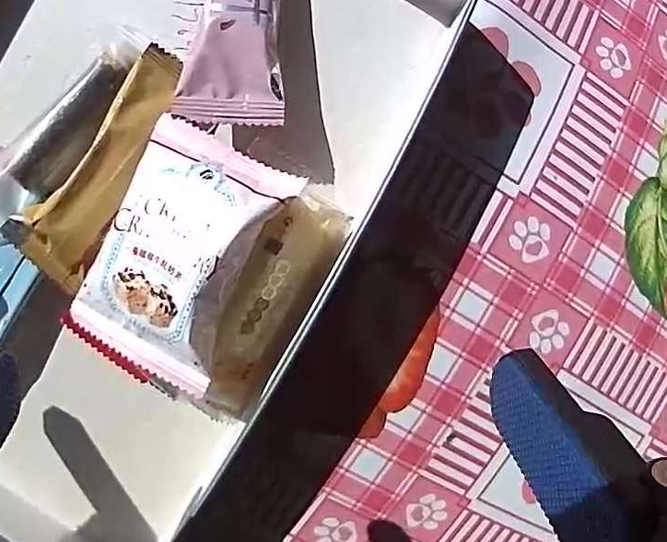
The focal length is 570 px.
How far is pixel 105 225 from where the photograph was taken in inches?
7.68

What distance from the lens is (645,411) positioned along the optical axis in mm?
241

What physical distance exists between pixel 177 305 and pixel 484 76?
15.2 cm

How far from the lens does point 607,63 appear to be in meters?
0.22

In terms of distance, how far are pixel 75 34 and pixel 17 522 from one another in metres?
0.22

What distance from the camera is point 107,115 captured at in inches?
7.58

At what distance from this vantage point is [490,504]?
23.8 cm

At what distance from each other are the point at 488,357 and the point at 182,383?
126 mm

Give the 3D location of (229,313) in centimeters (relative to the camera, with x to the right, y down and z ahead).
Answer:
(-3.6, 1.5, 19.5)

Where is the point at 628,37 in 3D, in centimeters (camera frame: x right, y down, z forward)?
(14.4, -10.2, 22.4)

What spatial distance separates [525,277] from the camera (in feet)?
0.75

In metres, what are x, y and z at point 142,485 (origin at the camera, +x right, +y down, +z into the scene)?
(-0.079, 0.095, 0.223)

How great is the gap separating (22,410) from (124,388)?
51mm

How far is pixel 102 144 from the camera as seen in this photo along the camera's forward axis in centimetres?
19.2

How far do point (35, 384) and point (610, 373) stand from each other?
25.5 cm

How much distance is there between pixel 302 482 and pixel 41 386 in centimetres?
11.9

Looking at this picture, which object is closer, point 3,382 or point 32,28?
point 3,382

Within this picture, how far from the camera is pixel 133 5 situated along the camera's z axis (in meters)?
0.20

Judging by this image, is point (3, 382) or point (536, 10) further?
point (536, 10)

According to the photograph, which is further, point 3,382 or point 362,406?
point 362,406

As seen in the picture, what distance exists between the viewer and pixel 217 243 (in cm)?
17.0
